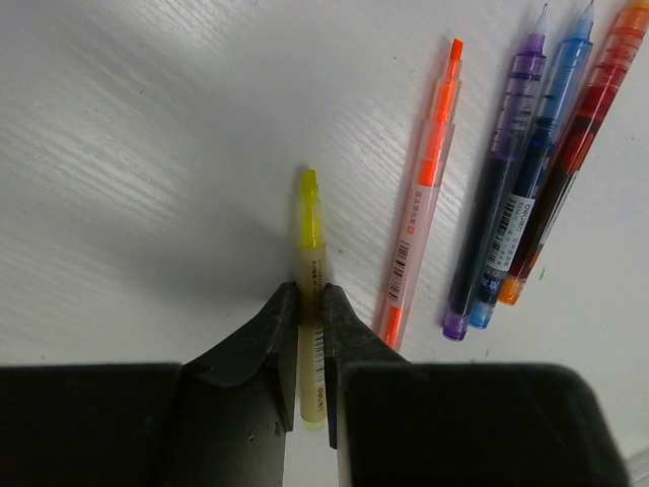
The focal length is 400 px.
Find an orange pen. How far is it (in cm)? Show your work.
Position in the image: (426, 203)
Endpoints: (409, 190), (437, 197)
Size in pixels = sqrt((437 - 409)^2 + (197 - 190)^2) = 29 px
True size: about 1.0 cm
Distance from the camera = focal length * true size / size in pixels = 400 * 1.0 / 29 = 13.8 cm
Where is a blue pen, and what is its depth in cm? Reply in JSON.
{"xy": [545, 147], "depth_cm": 13.6}
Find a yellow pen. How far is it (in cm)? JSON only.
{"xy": [310, 228], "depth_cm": 13.4}
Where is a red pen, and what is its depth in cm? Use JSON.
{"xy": [579, 142], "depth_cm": 13.9}
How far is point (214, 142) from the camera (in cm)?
12.3
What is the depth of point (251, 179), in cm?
13.0
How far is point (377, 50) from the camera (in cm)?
12.1
